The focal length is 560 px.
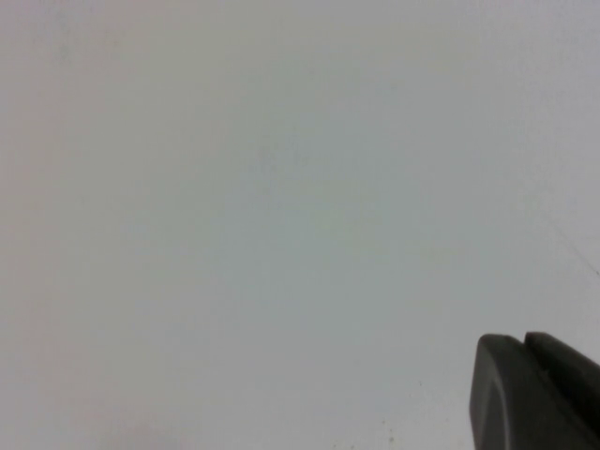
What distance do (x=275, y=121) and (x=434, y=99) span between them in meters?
0.141

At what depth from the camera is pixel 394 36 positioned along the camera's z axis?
1.589 feet

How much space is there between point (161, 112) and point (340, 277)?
8.92 inches

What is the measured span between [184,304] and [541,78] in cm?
38.4

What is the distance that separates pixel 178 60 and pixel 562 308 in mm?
430

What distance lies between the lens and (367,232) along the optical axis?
53.9 centimetres

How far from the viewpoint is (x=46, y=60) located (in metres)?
0.492

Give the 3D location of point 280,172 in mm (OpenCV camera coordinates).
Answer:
(-15, -55, 524)

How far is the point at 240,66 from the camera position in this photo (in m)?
0.492

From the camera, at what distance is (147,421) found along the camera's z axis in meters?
0.569

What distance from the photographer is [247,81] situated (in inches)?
19.48

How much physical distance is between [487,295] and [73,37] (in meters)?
0.445

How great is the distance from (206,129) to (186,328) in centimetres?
19.4

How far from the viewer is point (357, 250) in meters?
0.544

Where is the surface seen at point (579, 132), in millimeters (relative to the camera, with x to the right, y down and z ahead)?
(254, -90, 513)

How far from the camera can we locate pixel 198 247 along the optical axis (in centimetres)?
53.8

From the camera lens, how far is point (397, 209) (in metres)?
0.534

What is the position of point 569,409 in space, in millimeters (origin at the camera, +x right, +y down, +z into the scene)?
(40, 26, 83)

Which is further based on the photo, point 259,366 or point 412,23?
point 259,366
